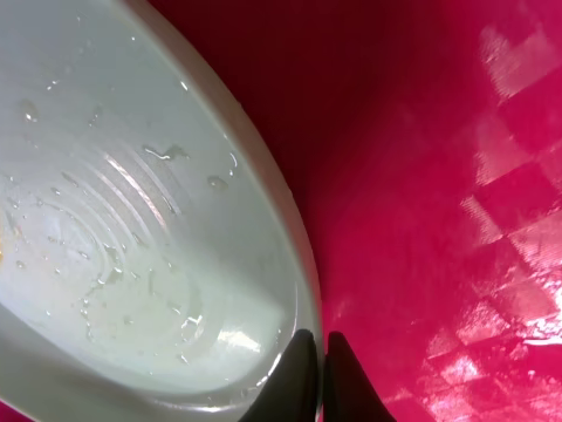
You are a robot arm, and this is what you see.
Should the end effector go left or right so it's aligned with the white plate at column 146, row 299?
A) left
B) right
Answer: A
Project the fingertip-to-white plate vector onto the approach axis: how long is it?
A) 1.6 cm
B) 2.7 cm
C) 0.5 cm
D) 0.9 cm
Answer: B
